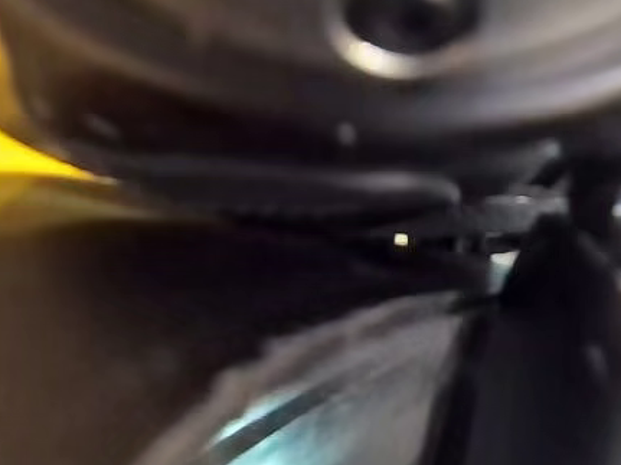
**Question:** am i right that the surface at (600, 386) is further from camera than the surface at (255, 202)
(yes/no)
**Answer:** No

**Question:** what is distance of the surface at (499, 393) to the camera
In cm, please. A rough figure will do.
**Answer:** 5 centimetres

**Question:** depth of the surface at (189, 280)
In cm, please. A rough figure will do.
**Answer:** 7 centimetres

**Question:** Can you tell how far the surface at (536, 111) is from the camera? In cm, please. A rough figure will do.
**Answer:** 4 centimetres

